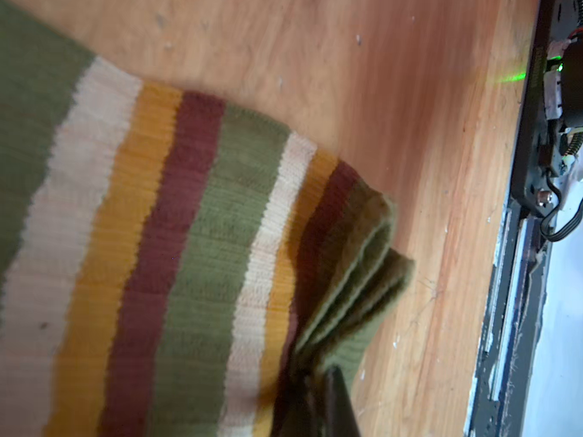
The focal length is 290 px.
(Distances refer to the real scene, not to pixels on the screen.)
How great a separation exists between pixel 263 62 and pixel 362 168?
0.052 m

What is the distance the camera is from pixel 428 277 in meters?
0.146

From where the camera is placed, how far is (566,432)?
35.9cm

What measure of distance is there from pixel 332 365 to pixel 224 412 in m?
0.034

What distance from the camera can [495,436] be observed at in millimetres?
219

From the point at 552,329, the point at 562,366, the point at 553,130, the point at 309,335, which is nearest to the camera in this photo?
the point at 309,335

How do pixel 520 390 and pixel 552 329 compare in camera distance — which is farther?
pixel 552 329

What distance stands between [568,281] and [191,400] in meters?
0.421

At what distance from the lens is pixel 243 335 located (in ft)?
0.267

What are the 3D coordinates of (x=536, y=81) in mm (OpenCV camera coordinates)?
(188, -98, 208)

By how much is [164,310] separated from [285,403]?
4.8 cm

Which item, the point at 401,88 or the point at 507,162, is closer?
the point at 401,88

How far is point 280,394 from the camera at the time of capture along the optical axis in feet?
0.294

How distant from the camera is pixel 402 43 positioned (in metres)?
0.124

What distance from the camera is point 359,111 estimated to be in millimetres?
112

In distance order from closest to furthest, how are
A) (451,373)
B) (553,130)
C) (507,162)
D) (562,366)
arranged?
1. (451,373)
2. (507,162)
3. (553,130)
4. (562,366)

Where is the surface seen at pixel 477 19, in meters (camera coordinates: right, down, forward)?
(0.107, -0.107, 0.159)

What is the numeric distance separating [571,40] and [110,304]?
33.9cm

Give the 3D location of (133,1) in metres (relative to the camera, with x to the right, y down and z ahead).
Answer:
(-0.036, -0.047, 0.071)

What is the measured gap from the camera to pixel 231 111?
0.259 feet

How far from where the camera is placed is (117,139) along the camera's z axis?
0.066 metres

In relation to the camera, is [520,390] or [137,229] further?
[520,390]
